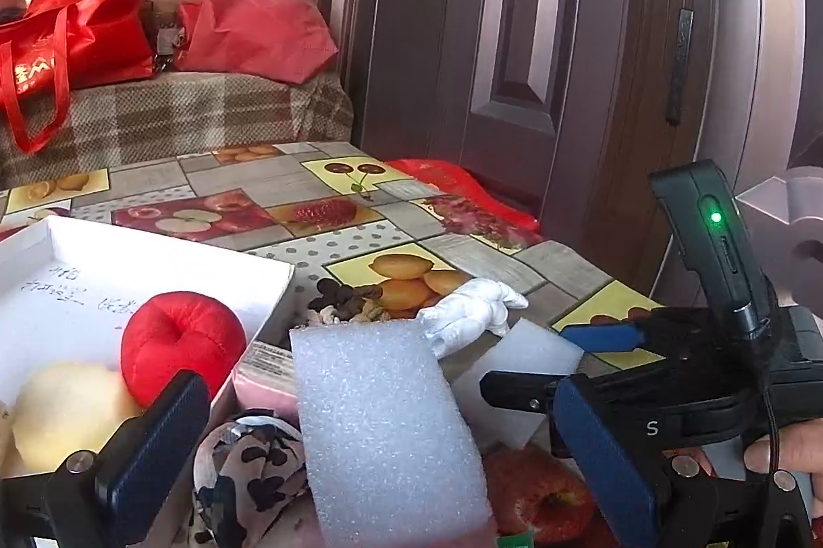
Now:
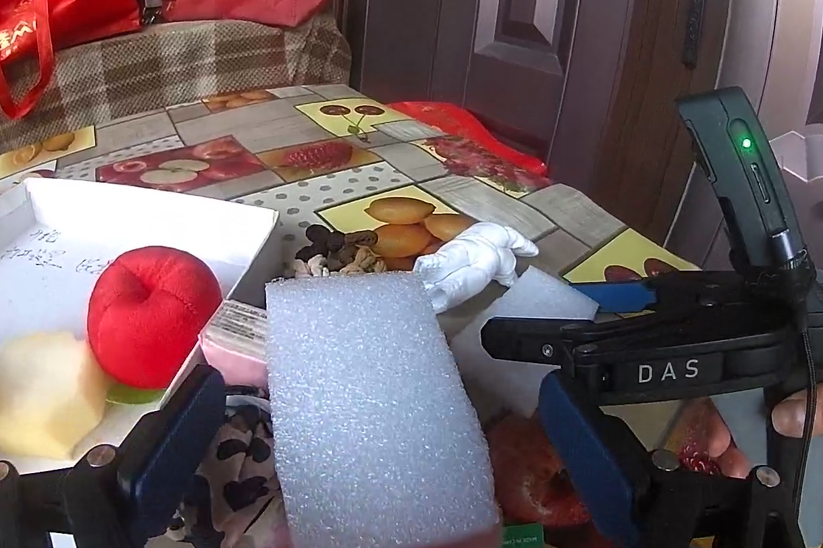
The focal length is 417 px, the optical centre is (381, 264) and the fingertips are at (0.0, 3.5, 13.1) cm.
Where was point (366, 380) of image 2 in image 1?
[379, 406]
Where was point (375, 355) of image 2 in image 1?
[385, 387]
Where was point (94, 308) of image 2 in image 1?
[129, 343]
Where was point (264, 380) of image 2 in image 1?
[291, 407]
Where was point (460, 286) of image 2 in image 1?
[457, 335]
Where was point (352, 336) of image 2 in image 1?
[366, 372]
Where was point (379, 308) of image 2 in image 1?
[387, 349]
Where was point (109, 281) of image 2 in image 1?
[143, 320]
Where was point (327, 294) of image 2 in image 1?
[343, 338]
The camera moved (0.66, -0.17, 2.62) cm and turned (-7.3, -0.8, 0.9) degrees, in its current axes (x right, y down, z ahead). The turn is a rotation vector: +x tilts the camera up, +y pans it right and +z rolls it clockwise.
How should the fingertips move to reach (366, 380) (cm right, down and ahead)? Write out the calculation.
Match in image 1: (379, 406)
Lens distortion: too large to triangulate
Estimated depth ≈ 10.9 cm
Right of the camera = (x - centre x) × depth / focal length = (366 - 381) × 10.9 / 417 = -0.4 cm
Down from the camera = (y - centre y) × depth / focal length = (380 - 264) × 10.9 / 417 = 3.0 cm
Offset = (right, down, depth) - fingertips = (-0.4, 3.0, 10.9) - (0.0, 3.5, 13.1) = (-0.4, -0.5, -2.2) cm
Would closing now pinch that exact spot? yes
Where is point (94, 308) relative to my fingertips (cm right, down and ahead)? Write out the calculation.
Match in image 1: (129, 343)
Lens distortion: too large to triangulate
Estimated depth ≈ 14.7 cm
Right of the camera ≈ -12.3 cm
Down from the camera ≈ 1.9 cm
Offset = (right, down, depth) - fingertips = (-12.3, 1.9, 14.7) - (0.0, 3.5, 13.1) = (-12.3, -1.6, 1.6) cm
Would closing now pinch that exact spot? no
